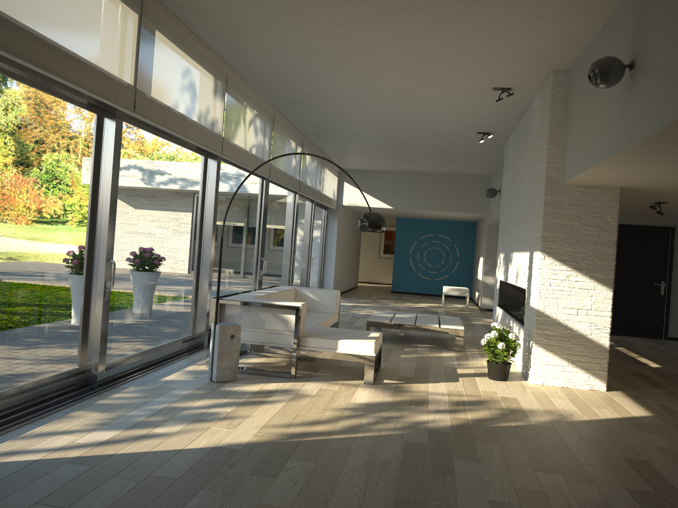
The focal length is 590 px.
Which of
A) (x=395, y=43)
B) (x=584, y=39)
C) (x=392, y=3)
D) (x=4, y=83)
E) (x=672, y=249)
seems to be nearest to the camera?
(x=4, y=83)

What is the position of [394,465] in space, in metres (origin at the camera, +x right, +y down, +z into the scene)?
(0.31, 1.22, 3.26)

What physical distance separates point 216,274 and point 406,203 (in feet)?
25.2

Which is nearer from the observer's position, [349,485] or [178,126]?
[349,485]

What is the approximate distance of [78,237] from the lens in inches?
169

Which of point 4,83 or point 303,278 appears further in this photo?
point 303,278

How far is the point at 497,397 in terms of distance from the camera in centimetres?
502

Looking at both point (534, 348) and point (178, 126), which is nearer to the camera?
point (178, 126)

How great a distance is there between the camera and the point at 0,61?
11.0 feet

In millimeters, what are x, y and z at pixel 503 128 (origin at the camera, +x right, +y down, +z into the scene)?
(2345, -1681, 8369)

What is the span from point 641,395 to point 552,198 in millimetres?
2028

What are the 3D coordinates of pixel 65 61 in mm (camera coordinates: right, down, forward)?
(-1680, -1136, 3610)

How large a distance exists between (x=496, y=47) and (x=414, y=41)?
732 mm

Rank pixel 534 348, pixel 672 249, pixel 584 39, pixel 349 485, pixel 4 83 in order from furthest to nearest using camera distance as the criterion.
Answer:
pixel 672 249 > pixel 534 348 > pixel 584 39 > pixel 4 83 > pixel 349 485

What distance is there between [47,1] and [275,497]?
3.02 m

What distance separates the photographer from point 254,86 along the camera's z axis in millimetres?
7071

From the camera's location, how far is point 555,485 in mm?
3130

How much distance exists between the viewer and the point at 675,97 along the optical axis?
303 cm

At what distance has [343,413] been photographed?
4.22m

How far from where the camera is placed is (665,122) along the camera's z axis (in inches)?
124

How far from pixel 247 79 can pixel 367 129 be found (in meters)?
2.74

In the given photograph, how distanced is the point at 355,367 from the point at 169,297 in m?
1.95

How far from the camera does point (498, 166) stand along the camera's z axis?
38.3ft
